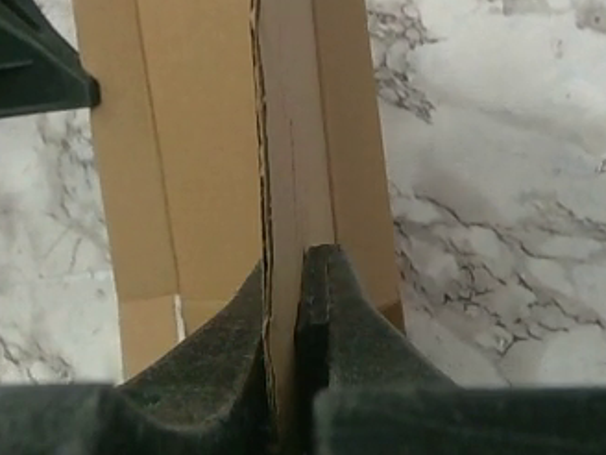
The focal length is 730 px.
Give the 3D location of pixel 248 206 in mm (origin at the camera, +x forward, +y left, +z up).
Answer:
(299, 22, 9)

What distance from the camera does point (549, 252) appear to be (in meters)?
0.36

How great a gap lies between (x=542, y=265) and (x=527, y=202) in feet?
0.12

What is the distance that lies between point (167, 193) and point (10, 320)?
26.1 cm

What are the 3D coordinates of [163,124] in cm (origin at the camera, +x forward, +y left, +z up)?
(32.4, 6.2, 4.6)

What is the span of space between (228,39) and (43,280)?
0.30 m

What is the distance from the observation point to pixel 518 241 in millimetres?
374

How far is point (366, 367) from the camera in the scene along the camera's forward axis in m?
0.09

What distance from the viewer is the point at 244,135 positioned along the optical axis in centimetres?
29.7

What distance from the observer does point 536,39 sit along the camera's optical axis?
0.41m

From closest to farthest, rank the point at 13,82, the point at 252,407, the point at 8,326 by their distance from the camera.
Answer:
the point at 252,407 < the point at 13,82 < the point at 8,326

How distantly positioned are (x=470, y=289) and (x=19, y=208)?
14.22 inches

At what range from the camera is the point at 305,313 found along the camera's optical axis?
0.10 m

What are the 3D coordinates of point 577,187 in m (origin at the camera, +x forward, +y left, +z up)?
(0.368, -0.142, 0.020)

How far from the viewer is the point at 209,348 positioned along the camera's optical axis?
92 millimetres

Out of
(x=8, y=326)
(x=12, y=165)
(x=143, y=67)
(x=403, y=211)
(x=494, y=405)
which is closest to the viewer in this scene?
(x=494, y=405)

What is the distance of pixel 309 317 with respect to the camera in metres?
0.10

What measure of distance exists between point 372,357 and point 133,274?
0.859 feet

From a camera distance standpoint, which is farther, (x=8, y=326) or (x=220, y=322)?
(x=8, y=326)

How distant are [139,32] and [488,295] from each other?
213 millimetres

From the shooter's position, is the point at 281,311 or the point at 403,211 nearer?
the point at 281,311

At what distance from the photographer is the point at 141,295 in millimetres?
335

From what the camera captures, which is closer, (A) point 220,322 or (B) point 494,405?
(B) point 494,405
